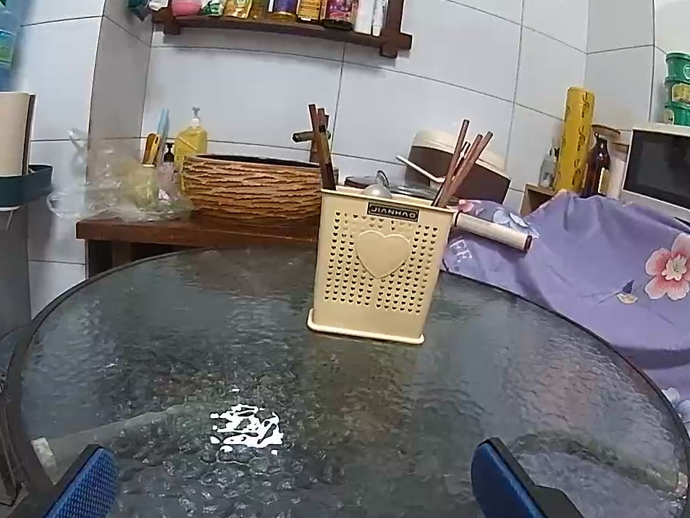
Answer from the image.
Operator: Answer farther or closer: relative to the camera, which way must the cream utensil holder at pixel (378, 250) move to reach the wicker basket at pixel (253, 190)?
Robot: farther
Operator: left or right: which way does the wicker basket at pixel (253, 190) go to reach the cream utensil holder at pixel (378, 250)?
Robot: right
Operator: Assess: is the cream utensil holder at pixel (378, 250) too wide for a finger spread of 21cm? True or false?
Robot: false
